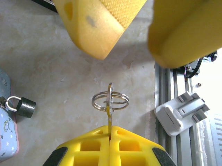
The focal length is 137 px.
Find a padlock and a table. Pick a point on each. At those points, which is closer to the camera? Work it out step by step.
Padlock: at (22, 106), depth ~ 24.3 cm
Table: at (52, 62), depth ~ 32.5 cm
Compare the depths: 24.3 < 32.5
Answer: padlock
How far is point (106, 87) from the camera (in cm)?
31.2
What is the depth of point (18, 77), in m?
0.297
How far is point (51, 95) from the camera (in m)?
0.287
